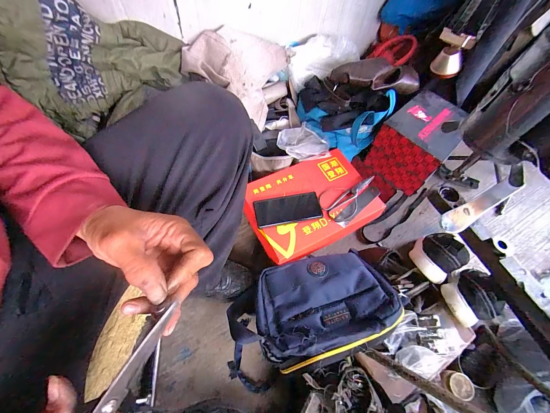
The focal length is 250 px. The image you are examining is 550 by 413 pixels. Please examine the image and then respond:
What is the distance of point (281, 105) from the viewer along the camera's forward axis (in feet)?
2.294

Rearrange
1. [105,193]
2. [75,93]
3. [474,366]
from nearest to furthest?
1. [105,193]
2. [75,93]
3. [474,366]

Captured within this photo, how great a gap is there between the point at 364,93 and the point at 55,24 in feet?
1.939

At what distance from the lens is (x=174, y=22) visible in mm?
511

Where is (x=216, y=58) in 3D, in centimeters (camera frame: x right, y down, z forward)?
(-12.7, -32.2, 54.9)

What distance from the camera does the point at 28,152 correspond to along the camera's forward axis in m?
0.239

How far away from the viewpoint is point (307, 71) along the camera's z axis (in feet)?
2.188

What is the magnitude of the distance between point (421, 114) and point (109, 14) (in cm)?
67.7

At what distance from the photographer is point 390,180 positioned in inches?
26.44

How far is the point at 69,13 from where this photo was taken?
1.248 feet

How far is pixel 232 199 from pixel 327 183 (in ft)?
0.944

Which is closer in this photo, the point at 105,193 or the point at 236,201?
the point at 105,193

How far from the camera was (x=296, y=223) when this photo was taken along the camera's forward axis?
1.863 ft

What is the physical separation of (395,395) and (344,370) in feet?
0.323

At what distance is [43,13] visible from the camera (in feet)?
1.173

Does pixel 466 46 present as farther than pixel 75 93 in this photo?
Yes

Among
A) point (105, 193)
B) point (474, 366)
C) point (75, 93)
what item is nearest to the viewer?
point (105, 193)

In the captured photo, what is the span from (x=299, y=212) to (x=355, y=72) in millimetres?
351

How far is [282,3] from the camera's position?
1.923 feet

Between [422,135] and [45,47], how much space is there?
0.718m

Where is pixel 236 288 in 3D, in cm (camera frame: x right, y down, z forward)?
(-8.7, 18.6, 56.8)

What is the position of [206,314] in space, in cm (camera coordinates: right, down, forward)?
(-16.0, 25.1, 58.7)

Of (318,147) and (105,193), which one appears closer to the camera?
(105,193)
